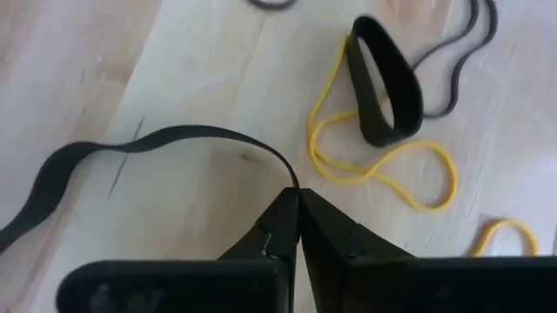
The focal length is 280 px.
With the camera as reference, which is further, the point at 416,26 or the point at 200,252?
the point at 416,26

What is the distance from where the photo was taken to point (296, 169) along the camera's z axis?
0.128m

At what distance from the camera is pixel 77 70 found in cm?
11.9

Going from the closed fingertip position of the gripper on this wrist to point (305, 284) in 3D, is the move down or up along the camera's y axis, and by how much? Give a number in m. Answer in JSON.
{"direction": "down", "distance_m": 0.038}

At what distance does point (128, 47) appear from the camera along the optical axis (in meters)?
0.123

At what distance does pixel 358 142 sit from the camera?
0.133 m

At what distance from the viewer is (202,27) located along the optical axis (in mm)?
128

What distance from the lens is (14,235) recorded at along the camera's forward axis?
0.359 feet

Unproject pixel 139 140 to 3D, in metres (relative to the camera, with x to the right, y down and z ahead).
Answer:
(-0.058, -0.006, 0.120)

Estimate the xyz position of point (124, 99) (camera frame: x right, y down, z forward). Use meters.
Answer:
(-0.065, -0.024, 0.120)

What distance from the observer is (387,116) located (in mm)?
136

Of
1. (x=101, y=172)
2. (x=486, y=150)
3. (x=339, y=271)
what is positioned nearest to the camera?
(x=339, y=271)

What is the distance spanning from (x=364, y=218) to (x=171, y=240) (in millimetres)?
85

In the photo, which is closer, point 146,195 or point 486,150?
point 146,195

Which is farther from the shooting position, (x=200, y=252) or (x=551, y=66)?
(x=551, y=66)

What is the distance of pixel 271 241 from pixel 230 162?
6.4 cm

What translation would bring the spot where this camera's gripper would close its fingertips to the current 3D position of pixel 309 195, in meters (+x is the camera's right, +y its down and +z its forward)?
(0.001, -0.005, -0.012)

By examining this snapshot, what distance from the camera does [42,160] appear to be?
4.48 inches

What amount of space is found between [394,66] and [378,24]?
19mm

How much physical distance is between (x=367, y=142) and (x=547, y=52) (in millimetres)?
119

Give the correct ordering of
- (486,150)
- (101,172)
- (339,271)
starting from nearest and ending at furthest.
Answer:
1. (339,271)
2. (101,172)
3. (486,150)

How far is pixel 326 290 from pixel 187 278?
0.160 feet

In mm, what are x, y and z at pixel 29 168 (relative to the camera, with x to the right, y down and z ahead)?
(-100, 5, 113)

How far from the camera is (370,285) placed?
4.7 cm

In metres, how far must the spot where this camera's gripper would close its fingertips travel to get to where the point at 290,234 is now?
0.040

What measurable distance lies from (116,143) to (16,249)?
5.5 centimetres

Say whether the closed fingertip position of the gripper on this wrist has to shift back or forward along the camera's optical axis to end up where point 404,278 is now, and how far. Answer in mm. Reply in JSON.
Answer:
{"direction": "back", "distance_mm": 72}
